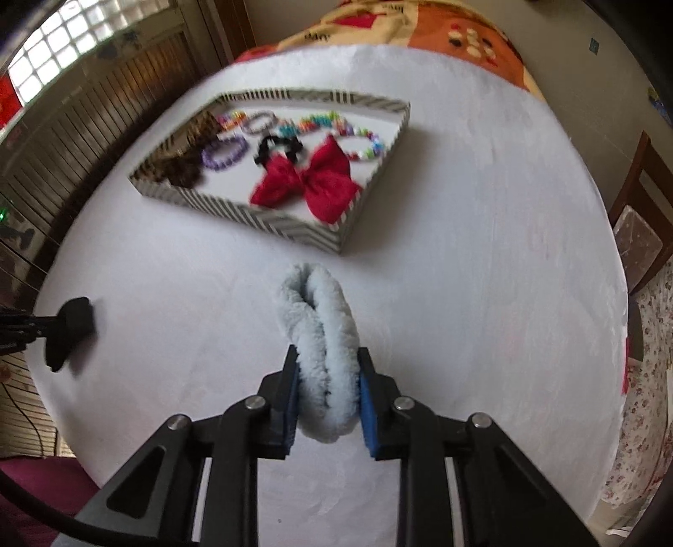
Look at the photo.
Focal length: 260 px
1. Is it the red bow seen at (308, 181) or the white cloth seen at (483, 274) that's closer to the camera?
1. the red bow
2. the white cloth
2.
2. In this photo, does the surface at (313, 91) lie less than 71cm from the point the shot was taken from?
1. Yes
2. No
1.
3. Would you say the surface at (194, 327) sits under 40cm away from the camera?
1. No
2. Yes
2.
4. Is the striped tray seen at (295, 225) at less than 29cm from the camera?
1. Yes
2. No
1.
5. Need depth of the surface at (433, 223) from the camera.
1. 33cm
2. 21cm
2.
